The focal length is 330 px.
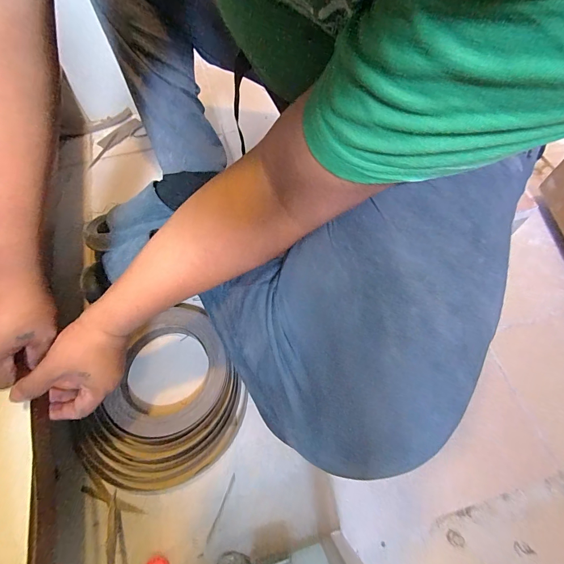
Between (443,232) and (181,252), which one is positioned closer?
(443,232)

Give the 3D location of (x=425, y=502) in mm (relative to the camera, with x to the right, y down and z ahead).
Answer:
(194, 297, 444)

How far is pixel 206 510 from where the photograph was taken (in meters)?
0.427

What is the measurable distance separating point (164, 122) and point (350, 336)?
0.485 metres

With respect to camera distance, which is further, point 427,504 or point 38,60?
point 427,504

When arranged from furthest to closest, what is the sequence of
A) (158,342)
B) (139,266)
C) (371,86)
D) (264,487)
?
1. (158,342)
2. (264,487)
3. (139,266)
4. (371,86)

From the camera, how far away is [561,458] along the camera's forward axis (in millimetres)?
471

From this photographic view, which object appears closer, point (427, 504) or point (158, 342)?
point (427, 504)

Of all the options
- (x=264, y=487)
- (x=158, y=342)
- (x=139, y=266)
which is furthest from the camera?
(x=158, y=342)

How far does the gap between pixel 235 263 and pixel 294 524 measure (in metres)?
0.347

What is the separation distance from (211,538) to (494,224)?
46.9cm

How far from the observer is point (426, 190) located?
236mm

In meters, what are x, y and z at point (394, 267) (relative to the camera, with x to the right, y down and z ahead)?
(0.072, -0.009, 0.212)

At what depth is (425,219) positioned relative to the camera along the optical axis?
22.7cm

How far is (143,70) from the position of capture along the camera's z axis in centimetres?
49.5

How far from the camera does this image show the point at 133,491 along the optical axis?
1.424ft

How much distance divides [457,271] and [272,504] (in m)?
0.389

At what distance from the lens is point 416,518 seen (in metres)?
0.436

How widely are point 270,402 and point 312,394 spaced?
53 millimetres

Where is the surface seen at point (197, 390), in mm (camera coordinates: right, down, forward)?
(-127, 163, 497)

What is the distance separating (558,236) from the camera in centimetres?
59.6

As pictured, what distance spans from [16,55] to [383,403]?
33.8 cm

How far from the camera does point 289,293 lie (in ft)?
0.820
